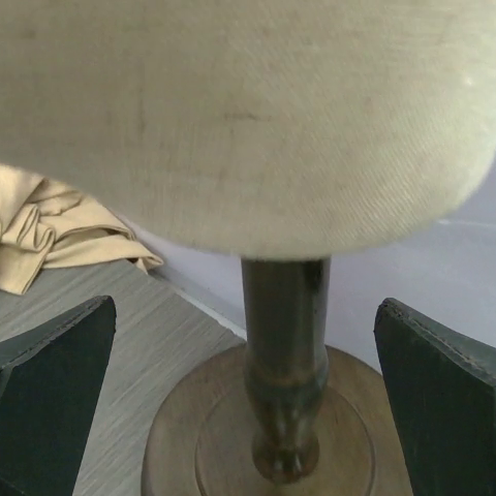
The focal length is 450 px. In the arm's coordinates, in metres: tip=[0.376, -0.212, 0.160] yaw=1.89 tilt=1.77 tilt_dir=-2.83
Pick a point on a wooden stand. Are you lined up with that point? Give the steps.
Wooden stand: pixel (275, 426)
Going straight down, the gripper lands at: (243, 327)
Error right in the image ≈ 0.009 m
Error up in the image ≈ -0.003 m
Image right, in the arm's axes = (cos(yaw), sin(yaw)) = (cos(1.89), sin(1.89)) = (-0.314, 0.949)
Image up, in the arm's axes = (-sin(yaw), cos(yaw)) = (-0.949, -0.314)
Move = error right × image right + error up × image up = 0.009 × (-0.314, 0.949) + (-0.003) × (-0.949, -0.314) = (0.000, 0.009) m
Target = tip + move = (0.376, -0.212) + (0.000, 0.009) = (0.376, -0.203) m
Distance to move = √(0.000² + 0.009²) = 0.009 m
Lined up (within 0.02 m)? 0.009 < 0.02, so yes
